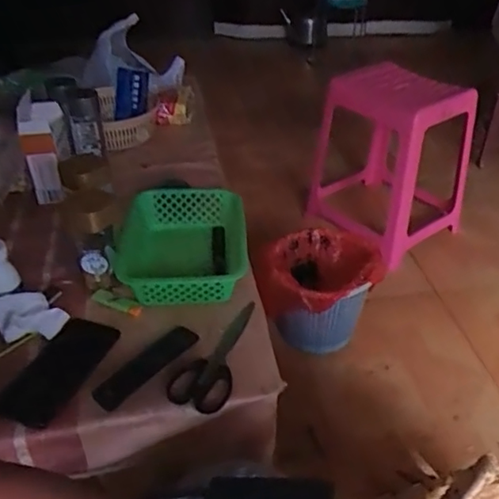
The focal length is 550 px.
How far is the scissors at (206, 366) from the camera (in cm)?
73.3
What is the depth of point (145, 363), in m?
0.686
